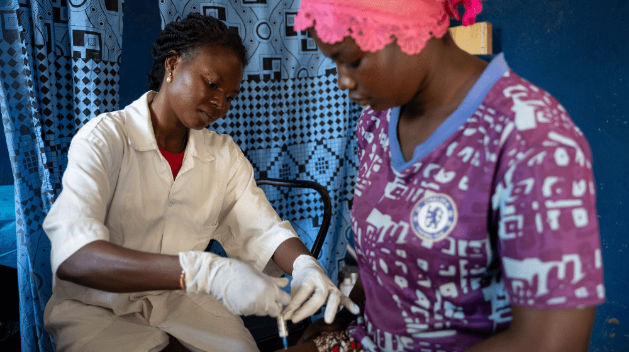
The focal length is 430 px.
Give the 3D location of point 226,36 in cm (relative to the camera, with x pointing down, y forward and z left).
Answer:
(-41, 128, 26)

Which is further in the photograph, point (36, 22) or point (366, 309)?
point (36, 22)

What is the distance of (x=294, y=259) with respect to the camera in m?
1.23

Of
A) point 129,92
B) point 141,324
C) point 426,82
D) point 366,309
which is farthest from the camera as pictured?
point 129,92

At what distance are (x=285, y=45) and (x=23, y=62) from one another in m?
1.04

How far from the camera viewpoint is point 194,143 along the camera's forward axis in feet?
4.36

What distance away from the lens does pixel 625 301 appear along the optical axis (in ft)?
6.13

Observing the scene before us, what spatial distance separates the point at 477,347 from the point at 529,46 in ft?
5.74

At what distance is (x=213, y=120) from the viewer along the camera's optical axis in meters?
1.31

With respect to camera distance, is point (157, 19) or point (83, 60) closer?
point (83, 60)

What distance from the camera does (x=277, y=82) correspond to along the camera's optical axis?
2.01 m

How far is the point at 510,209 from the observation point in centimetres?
62

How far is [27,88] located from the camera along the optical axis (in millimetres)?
1410

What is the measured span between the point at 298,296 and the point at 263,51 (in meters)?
1.27

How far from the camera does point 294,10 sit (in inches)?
78.0

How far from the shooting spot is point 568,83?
1936mm

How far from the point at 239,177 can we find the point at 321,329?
0.56m

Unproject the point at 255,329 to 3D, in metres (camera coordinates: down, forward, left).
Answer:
(0.78, 2.19, 0.30)

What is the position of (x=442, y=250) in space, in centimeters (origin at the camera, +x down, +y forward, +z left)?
(12, 70, -21)

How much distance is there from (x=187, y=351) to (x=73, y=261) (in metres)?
0.45

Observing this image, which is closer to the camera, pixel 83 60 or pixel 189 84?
pixel 189 84

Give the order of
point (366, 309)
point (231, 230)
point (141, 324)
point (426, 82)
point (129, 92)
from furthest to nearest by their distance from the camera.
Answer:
point (129, 92) → point (231, 230) → point (141, 324) → point (366, 309) → point (426, 82)

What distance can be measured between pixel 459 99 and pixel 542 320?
386 millimetres
